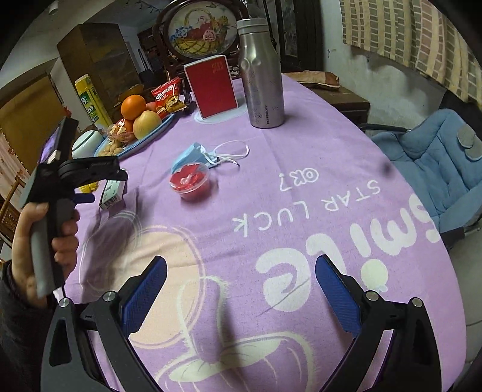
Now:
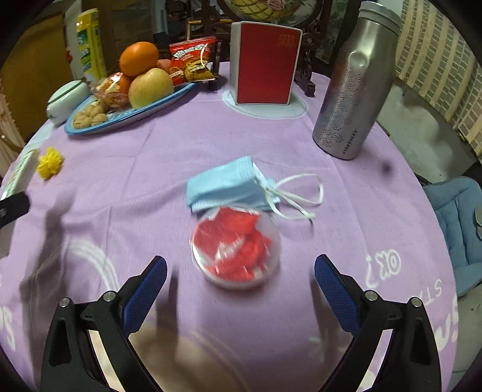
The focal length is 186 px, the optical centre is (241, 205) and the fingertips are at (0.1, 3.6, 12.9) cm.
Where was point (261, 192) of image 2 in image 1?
[203, 156]
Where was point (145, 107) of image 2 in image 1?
[145, 137]
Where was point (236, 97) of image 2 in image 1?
[201, 114]
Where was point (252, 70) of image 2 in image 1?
[204, 93]
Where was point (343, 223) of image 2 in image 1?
[263, 161]
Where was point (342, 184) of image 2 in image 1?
[266, 141]
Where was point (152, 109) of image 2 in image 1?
[150, 137]
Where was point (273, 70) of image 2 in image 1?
[217, 89]
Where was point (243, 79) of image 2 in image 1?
[200, 101]
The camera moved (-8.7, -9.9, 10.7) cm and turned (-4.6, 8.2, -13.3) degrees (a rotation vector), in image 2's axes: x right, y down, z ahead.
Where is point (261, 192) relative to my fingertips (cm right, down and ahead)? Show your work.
In image 1: (203, 156)
Lens distortion: small
With the camera's turn undone = (203, 156) rotated by (4.6, -8.2, 13.3) degrees = (188, 126)
Disparity in x = 188 − 261 = -73 px
Pixels from centre = 188 − 241 = -53 px
Depth = (focal length × move right − pixels from centre × move ahead) / disparity = (186 × (-8.7) − (-53) × 10.7) / (-73) = (-1618.2 − (-567.1)) / (-73) = -1051.1 / (-73) = 14.4 cm
Right of the camera = (x − centre x) × depth / focal length = (261 − 241) × 14.4 / 186 = 1.5 cm
Down from the camera = (y − centre y) × depth / focal length = (192 − 205) × 14.4 / 186 = -1.0 cm
Offset = (right, down, depth) − fingertips = (1.5, -1.0, 14.4) − (0.1, 3.6, 12.9) = (1.4, -4.6, 1.5) cm
Between the fingers? no
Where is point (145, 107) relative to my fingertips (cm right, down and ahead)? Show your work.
In image 1: (145, 137)
Lens distortion: too large to triangulate
Depth ≈ 22.1 cm
Right of the camera ≈ -14.4 cm
Down from the camera ≈ -14.6 cm
Offset = (right, down, depth) − fingertips = (-14.4, -14.6, 22.1) − (0.1, 3.6, 12.9) = (-14.5, -18.2, 9.2) cm
Between the fingers? no
